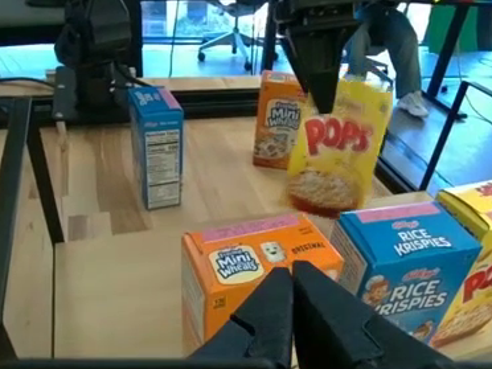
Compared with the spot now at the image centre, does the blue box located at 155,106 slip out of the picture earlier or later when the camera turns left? later
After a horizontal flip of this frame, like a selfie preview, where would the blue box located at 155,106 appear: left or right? right
